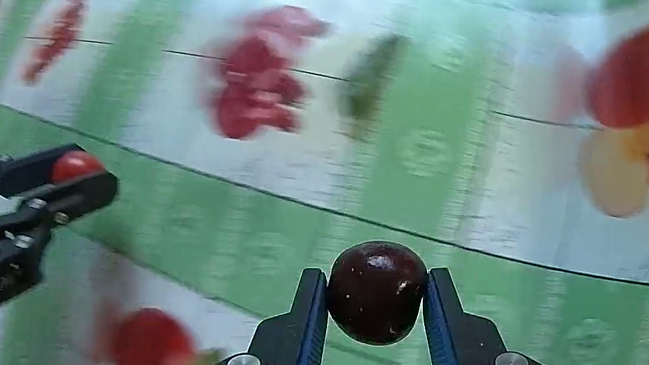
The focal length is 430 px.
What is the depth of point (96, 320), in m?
0.205
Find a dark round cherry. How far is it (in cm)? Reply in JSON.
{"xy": [377, 284], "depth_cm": 11.0}
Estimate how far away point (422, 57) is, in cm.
22.3
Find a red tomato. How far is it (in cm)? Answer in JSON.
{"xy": [77, 164], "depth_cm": 17.9}
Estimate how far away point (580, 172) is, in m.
0.185
